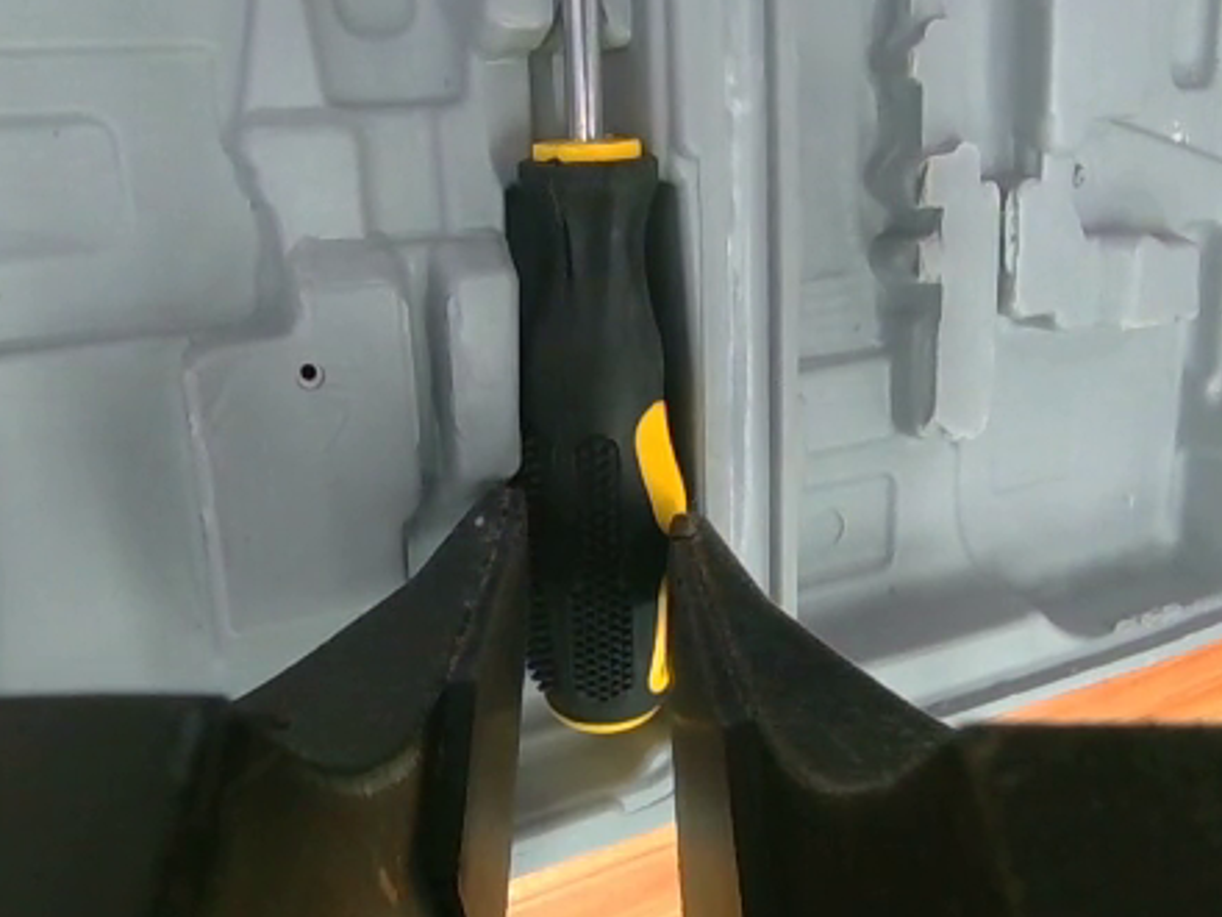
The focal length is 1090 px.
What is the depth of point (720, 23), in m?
0.141
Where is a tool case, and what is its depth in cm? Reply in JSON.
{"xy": [126, 54], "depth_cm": 12.7}
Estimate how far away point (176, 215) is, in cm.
13.3
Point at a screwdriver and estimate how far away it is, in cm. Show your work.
Location: (601, 473)
Opposite edges: (509, 232), (647, 224)
Span in pixels = √((647 − 509)² + (232 − 224)²) = 138 px
Actual span ≈ 1.8 cm
Distance = focal length × actual span ÷ span in pixels = 1090 × 1.8 ÷ 138 = 14.2 cm
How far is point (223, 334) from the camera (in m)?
0.138
